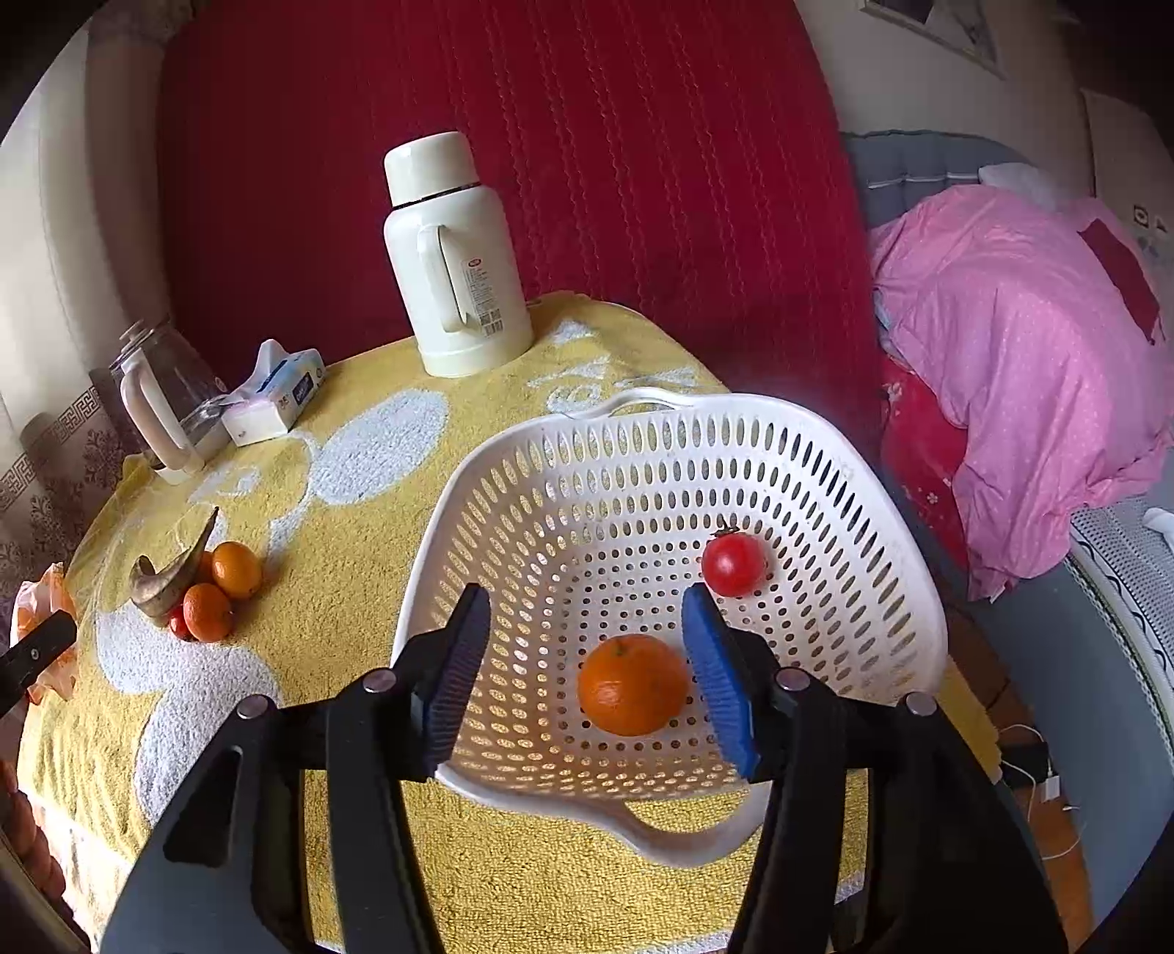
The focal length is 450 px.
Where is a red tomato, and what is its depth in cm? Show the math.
Pixel: (731, 558)
Opposite edges: (730, 531), (737, 596)
Size in the image = sqrt((737 - 730)^2 + (596 - 531)^2) = 65 px
Real size ≈ 2.9 cm
Distance = focal length * real size / size in the image = 450 * 2.9 / 65 = 20.1 cm
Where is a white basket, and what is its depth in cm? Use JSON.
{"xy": [585, 521], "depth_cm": 22.2}
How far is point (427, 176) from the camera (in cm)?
32.3
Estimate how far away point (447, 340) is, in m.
0.41
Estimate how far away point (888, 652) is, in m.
0.11
